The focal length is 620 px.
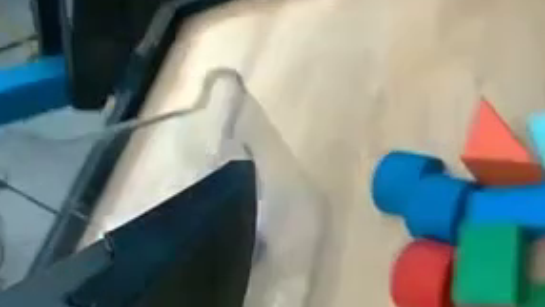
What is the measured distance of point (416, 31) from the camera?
0.43m

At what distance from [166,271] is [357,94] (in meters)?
0.37

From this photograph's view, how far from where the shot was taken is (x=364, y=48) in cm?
45.5

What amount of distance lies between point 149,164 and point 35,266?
0.369ft

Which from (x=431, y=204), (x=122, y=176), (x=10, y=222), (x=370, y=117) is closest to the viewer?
(x=431, y=204)

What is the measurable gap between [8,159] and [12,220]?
1.89 inches

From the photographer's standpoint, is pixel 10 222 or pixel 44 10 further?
pixel 10 222

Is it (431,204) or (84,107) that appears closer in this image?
(84,107)

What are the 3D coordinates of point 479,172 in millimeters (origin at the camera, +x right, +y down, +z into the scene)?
(106, 10, 308)

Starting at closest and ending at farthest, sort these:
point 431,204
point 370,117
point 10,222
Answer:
point 431,204
point 370,117
point 10,222

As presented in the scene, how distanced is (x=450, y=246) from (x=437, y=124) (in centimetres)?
9.3

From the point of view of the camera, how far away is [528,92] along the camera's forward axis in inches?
13.42

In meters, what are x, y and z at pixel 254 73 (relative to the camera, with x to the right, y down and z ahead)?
(-0.014, -0.068, 0.525)

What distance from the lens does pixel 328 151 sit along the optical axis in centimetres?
41.4

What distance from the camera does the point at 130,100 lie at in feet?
1.97

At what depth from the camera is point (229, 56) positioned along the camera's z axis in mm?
566

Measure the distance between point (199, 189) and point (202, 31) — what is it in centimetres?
54.6

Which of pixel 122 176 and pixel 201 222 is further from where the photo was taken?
pixel 122 176

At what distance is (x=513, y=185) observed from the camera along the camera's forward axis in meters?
0.30

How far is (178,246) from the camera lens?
0.256ft

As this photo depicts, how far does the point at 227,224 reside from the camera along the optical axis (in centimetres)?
9.3

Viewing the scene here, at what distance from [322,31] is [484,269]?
0.28 meters

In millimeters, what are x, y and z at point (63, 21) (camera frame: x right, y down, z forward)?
(-75, -48, 234)
